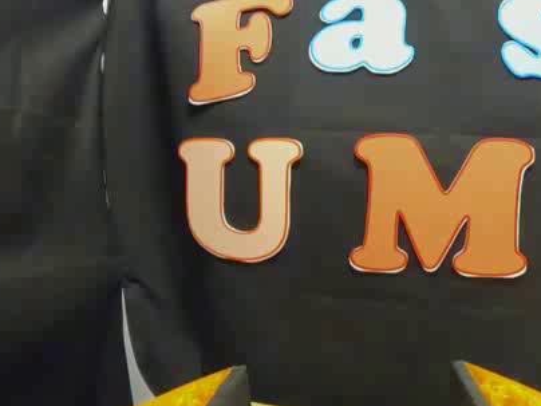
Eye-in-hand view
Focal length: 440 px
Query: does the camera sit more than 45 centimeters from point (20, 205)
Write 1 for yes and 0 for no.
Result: 1
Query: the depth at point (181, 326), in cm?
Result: 116.4 centimeters from the camera.
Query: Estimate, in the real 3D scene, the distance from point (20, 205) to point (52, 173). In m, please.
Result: I'd say 0.143 meters.
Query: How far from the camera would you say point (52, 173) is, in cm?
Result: The camera is 97.7 centimeters from point (52, 173).
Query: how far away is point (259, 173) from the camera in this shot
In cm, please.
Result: It's roughly 99.0 centimeters from the lens.
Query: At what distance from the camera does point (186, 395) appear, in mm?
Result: Somewhere near 134 millimeters.
